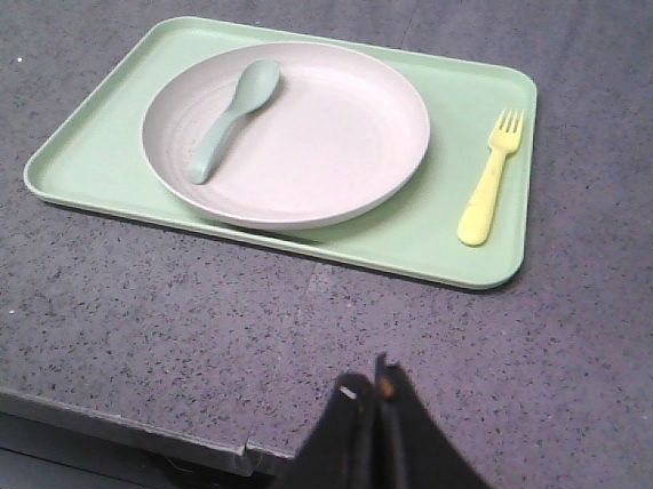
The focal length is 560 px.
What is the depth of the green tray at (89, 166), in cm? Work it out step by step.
Actual span: about 37.9 cm
Opposite edges: (81, 104), (529, 185)
Span in the image = sqrt((529 - 81)^2 + (185 - 104)^2) = 455 px
Depth = focal length * actual span / span in the image = 560 * 37.9 / 455 = 46.6 cm
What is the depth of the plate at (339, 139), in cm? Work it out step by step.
Actual span: about 22.1 cm
Opposite edges: (142, 135), (428, 135)
Span in the image = 428 - 142 = 286 px
Depth = focal length * actual span / span in the image = 560 * 22.1 / 286 = 43.3 cm
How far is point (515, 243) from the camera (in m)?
0.406
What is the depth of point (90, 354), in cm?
34.6
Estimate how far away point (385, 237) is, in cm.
41.1
